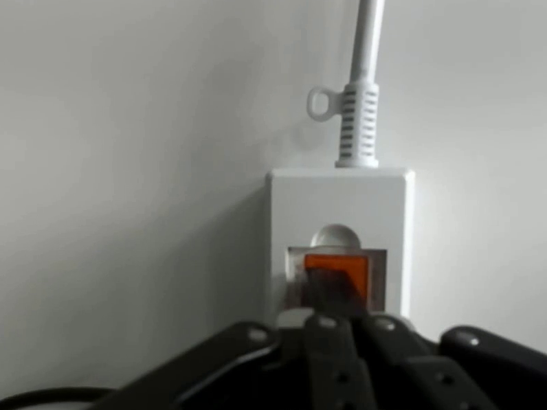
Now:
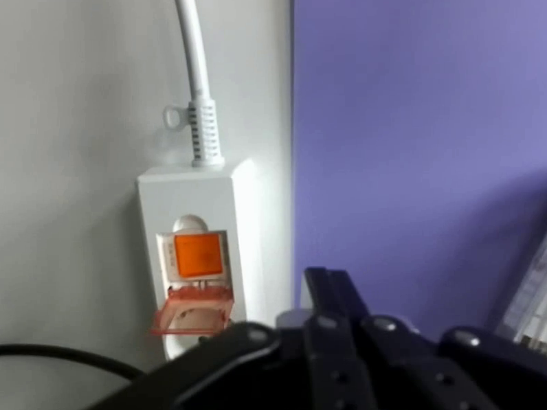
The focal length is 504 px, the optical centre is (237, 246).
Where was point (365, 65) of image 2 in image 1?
out of view
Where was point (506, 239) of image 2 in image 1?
out of view
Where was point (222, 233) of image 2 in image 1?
moved
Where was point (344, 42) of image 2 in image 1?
out of view
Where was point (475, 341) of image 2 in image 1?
on the gripper
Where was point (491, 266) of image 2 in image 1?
out of view
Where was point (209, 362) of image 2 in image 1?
on the gripper
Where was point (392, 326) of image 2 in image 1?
on the gripper
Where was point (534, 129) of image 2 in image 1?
out of view
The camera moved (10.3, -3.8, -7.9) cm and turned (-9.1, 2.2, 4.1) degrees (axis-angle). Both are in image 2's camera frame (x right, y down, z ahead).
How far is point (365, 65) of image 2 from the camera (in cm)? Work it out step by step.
Same point in image 1: out of view, so can't triangulate
Depth ~ 23.1 cm
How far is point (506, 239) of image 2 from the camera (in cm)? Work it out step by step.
Same point in image 1: out of view, so can't triangulate
Depth ~ 24.4 cm
